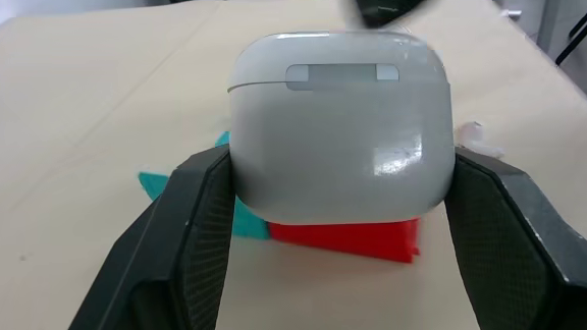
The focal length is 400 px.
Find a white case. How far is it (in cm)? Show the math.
Location: (338, 136)
Endpoints: (231, 131), (451, 123)
Apparent size = sqrt((451 - 231)^2 + (131 - 123)^2) = 220 px
Real size ≈ 5.0 cm
Distance from the camera = focal length * real size / apparent size = 400 * 5.0 / 220 = 9.1 cm
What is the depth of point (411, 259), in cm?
19.9
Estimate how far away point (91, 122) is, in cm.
39.9
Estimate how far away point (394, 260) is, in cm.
20.3
